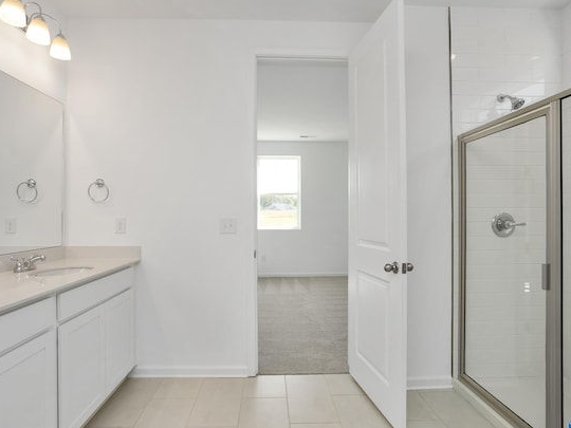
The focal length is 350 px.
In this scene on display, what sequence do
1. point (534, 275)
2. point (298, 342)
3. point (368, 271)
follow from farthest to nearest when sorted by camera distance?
point (298, 342), point (368, 271), point (534, 275)

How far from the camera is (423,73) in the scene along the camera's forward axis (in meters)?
2.51

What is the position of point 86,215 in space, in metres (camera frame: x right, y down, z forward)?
(-1.47, 0.01, 2.57)

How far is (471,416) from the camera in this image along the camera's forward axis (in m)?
2.13

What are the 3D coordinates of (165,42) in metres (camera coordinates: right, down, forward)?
(-0.88, -1.26, 2.57)

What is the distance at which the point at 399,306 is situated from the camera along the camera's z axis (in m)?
1.91

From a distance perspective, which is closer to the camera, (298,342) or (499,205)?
(499,205)

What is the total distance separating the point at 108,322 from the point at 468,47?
9.93 feet

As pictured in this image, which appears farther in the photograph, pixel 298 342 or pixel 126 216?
pixel 298 342

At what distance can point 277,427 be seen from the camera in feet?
6.55

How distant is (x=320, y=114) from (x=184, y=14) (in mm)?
2842

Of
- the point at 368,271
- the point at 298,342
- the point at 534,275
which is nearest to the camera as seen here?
the point at 534,275

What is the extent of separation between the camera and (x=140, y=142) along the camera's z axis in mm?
2583

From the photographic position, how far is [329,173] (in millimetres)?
7066

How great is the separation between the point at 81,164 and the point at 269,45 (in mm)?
1631

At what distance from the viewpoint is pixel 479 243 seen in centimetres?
233

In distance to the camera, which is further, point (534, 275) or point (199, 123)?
point (199, 123)

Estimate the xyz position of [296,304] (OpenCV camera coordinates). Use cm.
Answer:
(15, 124, 479)

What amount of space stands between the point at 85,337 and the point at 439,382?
2.30m

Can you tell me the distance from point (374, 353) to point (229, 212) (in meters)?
1.37

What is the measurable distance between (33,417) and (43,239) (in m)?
1.23

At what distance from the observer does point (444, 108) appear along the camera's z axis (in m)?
2.51

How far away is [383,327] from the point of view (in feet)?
6.84
